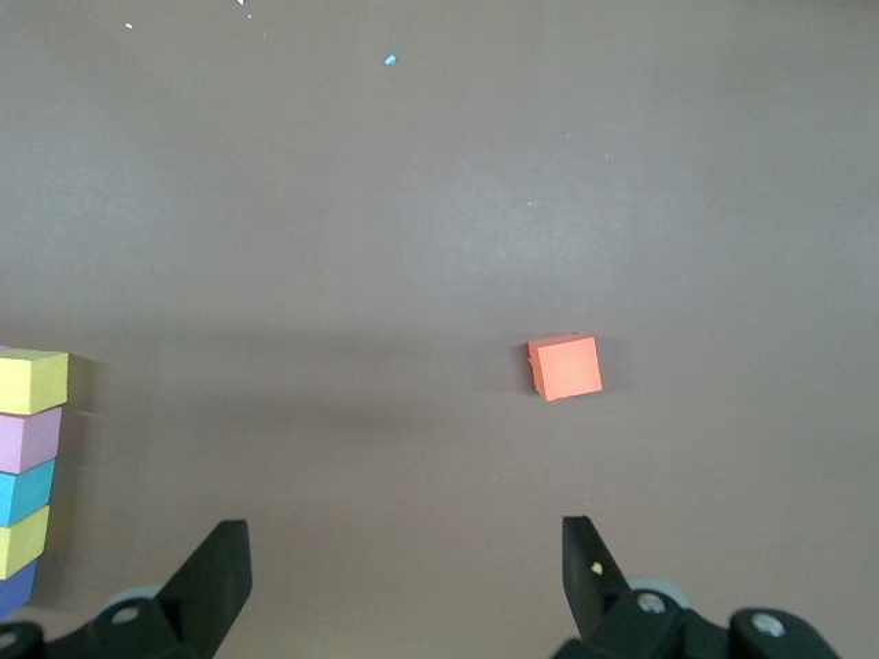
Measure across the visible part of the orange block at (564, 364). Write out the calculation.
Physical size ≈ 6.5 cm
Opposite edges: (559, 337), (571, 396)
Size in pixels = √((571 − 559)² + (396 − 337)²) = 60 px
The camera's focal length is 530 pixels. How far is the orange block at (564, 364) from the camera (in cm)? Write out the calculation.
Distance = focal length × physical size ÷ size in pixels = 530 × 6.5 ÷ 60 = 57.4 cm
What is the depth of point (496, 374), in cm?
62.5
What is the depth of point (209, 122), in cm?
59.2
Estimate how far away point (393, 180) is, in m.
0.600
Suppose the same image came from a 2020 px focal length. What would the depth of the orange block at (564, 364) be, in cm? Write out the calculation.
Distance = focal length × physical size ÷ size in pixels = 2020 × 6.5 ÷ 60 = 218.8 cm
